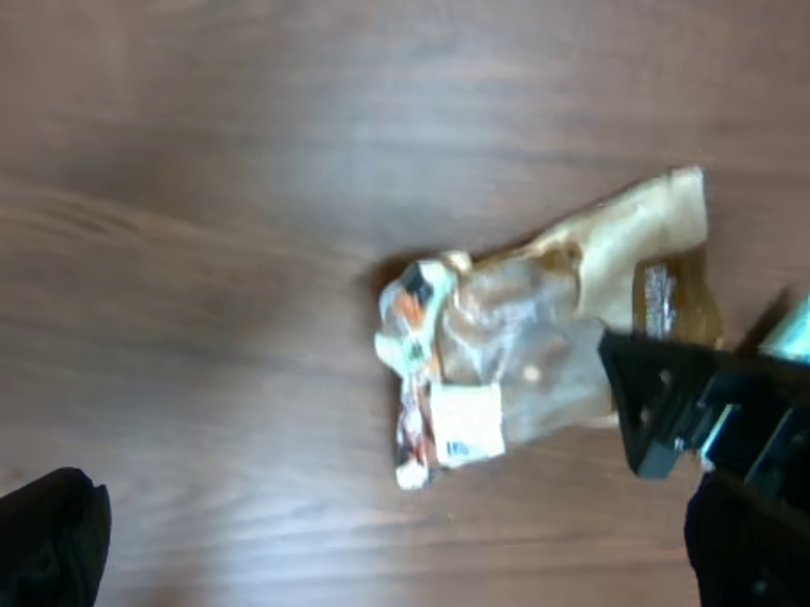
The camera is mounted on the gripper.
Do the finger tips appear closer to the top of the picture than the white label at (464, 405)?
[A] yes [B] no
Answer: B
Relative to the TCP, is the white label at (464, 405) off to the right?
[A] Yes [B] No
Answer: A
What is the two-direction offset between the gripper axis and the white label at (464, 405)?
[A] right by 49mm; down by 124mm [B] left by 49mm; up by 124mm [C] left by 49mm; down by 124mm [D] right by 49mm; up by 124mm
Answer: A
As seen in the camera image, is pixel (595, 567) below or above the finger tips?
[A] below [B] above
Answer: A
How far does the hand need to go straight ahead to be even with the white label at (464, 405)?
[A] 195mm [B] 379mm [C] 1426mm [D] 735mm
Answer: A
